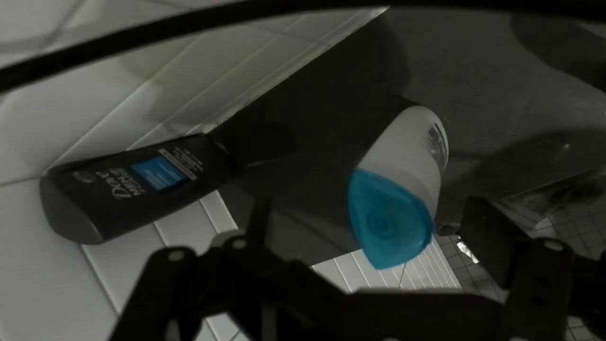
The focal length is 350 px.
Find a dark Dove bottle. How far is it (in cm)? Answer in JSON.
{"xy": [137, 184], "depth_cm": 32.4}
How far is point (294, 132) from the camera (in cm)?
41.1
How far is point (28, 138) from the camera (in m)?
0.23
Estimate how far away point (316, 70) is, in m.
0.39
